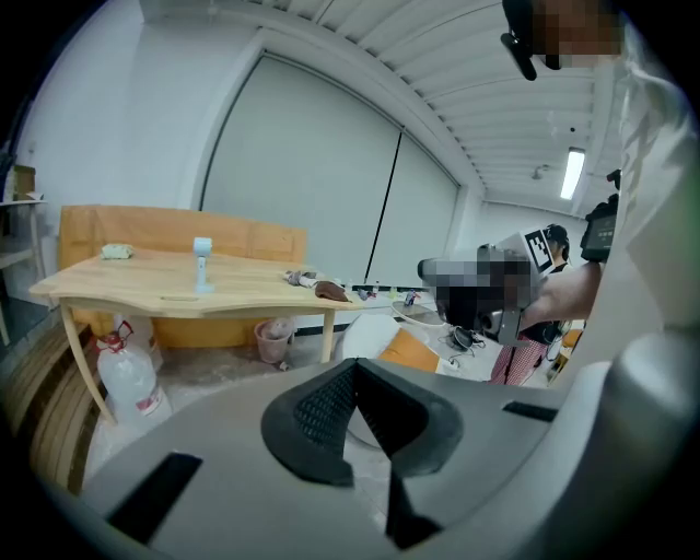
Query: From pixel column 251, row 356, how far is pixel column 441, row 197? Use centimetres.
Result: 348.7cm.
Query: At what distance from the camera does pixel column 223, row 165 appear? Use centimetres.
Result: 93.5cm.
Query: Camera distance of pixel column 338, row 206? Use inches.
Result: 63.1in.
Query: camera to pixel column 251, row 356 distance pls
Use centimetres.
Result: 112.1cm.
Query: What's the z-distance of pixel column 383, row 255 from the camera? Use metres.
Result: 2.159m.
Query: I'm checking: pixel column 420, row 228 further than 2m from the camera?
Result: Yep.
